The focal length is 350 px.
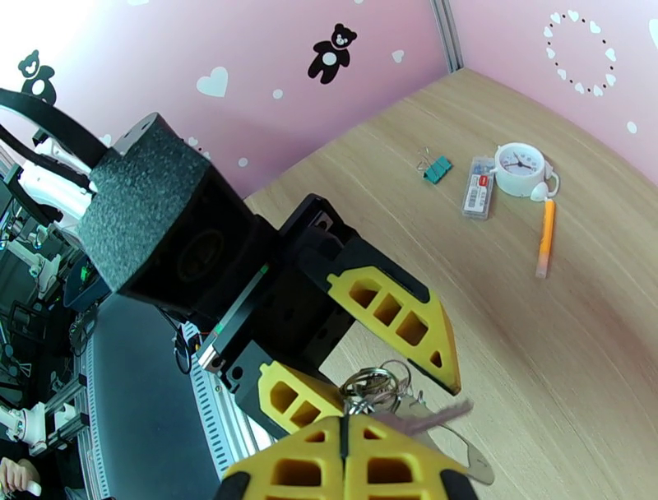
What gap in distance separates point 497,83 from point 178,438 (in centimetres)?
97.5

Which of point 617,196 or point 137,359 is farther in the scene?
point 137,359

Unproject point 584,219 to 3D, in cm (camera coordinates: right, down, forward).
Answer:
(36.9, -5.9, 42.3)

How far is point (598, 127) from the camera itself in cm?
47.6

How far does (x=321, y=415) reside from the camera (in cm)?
11.5

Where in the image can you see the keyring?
[372, 384]

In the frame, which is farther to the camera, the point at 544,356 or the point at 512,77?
the point at 512,77

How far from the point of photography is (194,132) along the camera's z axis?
2.158 ft

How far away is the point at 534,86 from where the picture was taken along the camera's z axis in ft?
1.92

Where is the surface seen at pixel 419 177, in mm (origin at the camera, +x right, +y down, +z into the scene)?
(138, -143, 589)

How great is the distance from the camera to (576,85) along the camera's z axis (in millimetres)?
466

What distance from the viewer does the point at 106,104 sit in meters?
0.52

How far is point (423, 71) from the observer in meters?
0.79

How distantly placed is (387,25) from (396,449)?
2.783 feet

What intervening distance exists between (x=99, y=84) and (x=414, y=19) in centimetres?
73.1

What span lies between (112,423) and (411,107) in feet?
3.12

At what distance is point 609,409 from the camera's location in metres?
0.28

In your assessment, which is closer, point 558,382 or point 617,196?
point 558,382
